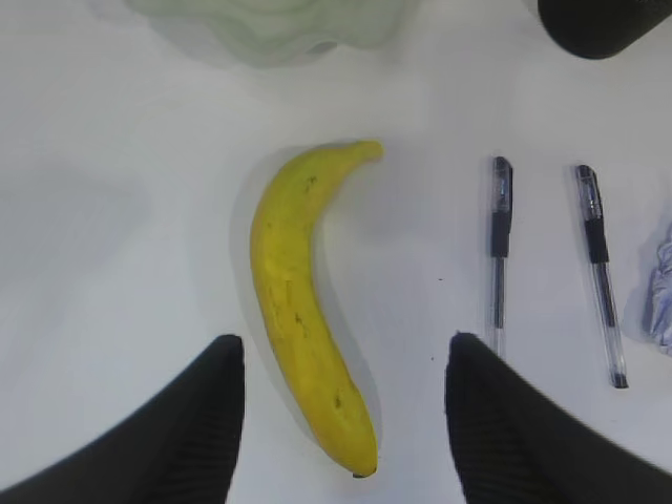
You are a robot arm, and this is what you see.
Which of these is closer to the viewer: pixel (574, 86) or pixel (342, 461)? pixel (342, 461)
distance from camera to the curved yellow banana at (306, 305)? ~28.0 centimeters
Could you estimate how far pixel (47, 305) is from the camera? ~29.2 centimeters
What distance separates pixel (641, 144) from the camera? ~37.9 centimeters
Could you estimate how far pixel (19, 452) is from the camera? ~27.9 centimeters
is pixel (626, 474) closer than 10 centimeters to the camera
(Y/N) Y
